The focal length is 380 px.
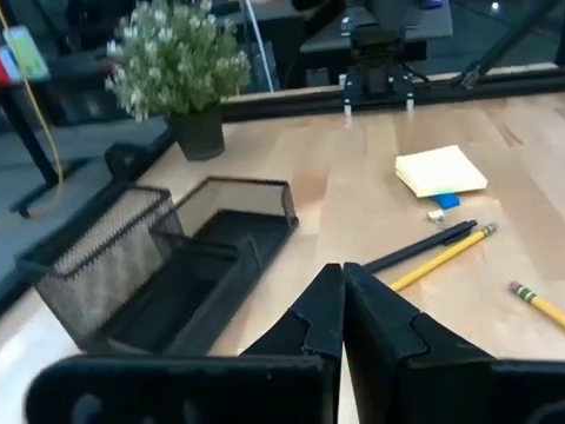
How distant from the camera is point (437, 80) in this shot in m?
0.654

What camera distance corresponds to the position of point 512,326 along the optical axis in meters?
0.257

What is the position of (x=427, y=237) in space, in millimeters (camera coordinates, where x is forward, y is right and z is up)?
(355, 139, -24)

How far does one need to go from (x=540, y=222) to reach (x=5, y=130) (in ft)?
14.499

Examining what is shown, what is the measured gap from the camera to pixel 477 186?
39.3 centimetres

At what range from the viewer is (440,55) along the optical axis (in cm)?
86.3

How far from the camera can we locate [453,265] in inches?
12.50

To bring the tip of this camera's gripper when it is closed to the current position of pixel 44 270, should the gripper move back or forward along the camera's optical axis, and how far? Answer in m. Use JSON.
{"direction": "forward", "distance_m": 0.143}

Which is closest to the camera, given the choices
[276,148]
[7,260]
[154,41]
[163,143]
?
[154,41]

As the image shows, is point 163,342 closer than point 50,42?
Yes

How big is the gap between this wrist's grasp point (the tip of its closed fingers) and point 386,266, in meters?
0.236

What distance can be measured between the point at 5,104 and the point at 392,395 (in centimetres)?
304.8

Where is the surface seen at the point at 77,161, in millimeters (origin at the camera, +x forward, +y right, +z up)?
(3015, -1569, 383)

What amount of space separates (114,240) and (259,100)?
1.800ft

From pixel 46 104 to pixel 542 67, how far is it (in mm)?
3737

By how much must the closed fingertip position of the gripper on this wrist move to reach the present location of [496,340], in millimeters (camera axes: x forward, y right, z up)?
(142, 130, -69)

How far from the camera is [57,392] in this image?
0.119 feet

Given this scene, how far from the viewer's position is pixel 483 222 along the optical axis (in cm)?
35.8

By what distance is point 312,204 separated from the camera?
1.440ft

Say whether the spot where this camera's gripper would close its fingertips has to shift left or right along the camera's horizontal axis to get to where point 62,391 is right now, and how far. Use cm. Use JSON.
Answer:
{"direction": "left", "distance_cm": 3.7}

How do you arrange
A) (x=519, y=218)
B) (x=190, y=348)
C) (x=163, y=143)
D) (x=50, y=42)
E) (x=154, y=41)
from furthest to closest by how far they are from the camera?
(x=50, y=42), (x=163, y=143), (x=154, y=41), (x=519, y=218), (x=190, y=348)

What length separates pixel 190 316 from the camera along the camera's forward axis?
1.045ft

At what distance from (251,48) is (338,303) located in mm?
953

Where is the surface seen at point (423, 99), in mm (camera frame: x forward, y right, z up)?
(631, 239, 190)

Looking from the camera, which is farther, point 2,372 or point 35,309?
point 35,309

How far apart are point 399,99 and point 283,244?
386 mm

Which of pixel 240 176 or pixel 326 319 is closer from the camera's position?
pixel 326 319
